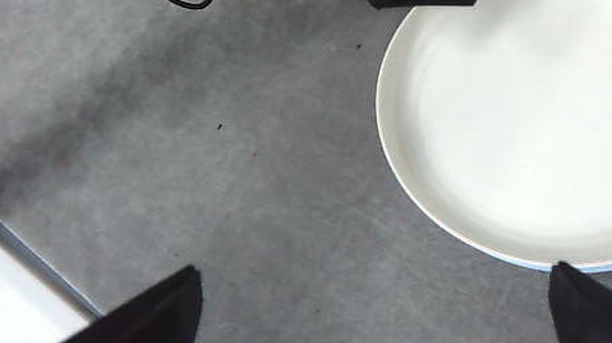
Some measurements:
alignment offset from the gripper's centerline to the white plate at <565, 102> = 0.12 metres to the right and 0.04 metres down
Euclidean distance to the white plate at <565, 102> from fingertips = 0.27 metres
